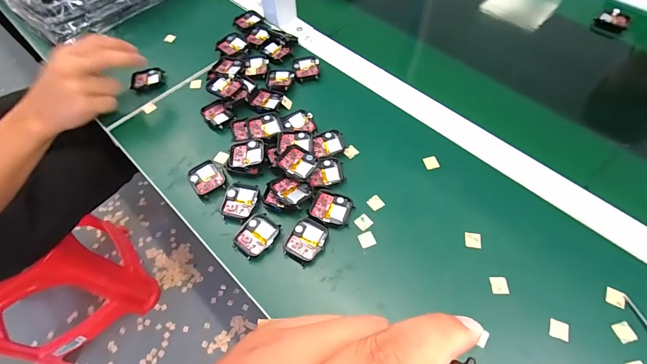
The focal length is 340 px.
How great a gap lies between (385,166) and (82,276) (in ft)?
2.684

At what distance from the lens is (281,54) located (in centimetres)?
51.2

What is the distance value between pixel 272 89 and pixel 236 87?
48 mm

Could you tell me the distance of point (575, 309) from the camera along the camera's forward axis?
1.044ft

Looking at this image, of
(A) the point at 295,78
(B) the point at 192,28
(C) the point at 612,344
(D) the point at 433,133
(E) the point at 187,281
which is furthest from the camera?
(E) the point at 187,281

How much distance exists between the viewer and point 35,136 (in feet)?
1.403

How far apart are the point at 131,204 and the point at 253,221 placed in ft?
3.391

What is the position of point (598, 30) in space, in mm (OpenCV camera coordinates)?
(452, -249, 557)

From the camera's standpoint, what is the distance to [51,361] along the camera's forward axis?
2.990 ft

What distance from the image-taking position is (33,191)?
586 millimetres

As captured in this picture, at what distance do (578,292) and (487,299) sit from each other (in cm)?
8.7

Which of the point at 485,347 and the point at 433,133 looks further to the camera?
the point at 433,133

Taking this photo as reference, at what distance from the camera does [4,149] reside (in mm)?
416

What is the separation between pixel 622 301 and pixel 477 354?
151 millimetres

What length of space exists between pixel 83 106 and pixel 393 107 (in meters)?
0.399

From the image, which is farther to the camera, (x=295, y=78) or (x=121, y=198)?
(x=121, y=198)

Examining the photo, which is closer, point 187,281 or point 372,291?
point 372,291

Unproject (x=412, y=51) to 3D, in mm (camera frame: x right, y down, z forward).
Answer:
(144, -213, 552)

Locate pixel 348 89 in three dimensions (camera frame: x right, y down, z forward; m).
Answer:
(0.036, -0.132, 0.483)

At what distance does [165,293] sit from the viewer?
1053 millimetres

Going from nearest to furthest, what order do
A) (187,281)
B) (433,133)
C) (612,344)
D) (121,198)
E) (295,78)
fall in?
(612,344) < (433,133) < (295,78) < (187,281) < (121,198)

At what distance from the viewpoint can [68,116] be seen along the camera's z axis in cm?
41.8

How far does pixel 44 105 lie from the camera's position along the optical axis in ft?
1.337
